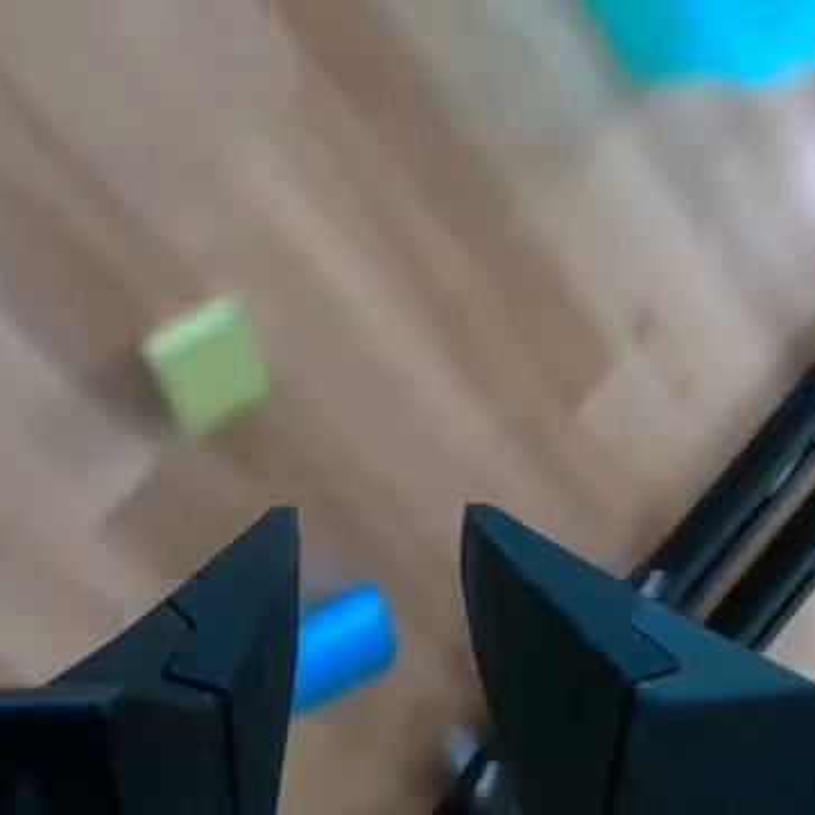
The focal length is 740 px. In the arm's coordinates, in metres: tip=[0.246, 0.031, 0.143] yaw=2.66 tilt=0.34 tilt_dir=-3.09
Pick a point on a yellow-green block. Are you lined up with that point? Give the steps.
Yellow-green block: pixel (202, 358)
Where the gripper would land: (233, 394)
Error right in the picture ~ -0.010 m
Error up in the picture ~ 0.012 m
Picture right, in the arm's axes = (cos(yaw), sin(yaw)) = (cos(2.66), sin(2.66)) = (-0.886, 0.463)
Picture up, in the arm's axes = (-sin(yaw), cos(yaw)) = (-0.463, -0.886)
Move = error right * picture right + error up * picture up = -0.010 * (-0.886, 0.463) + 0.012 * (-0.463, -0.886) = (0.003, -0.015) m
Target = tip + move = (0.246, 0.031) + (0.003, -0.015) = (0.249, 0.016) m
Distance to move = sqrt(0.003**2 + (-0.015)**2) = 0.015 m
Lined up (within 0.02 m)? 0.015 < 0.02, so yes
